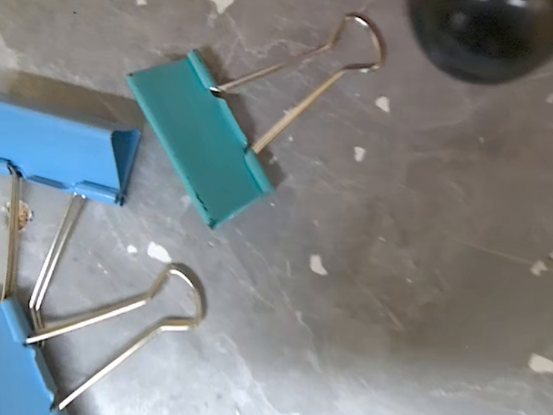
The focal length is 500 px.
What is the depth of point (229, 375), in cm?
17.1
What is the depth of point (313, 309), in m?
0.171
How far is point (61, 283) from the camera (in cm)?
17.4
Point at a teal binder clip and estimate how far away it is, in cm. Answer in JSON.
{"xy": [177, 91], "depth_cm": 16.4}
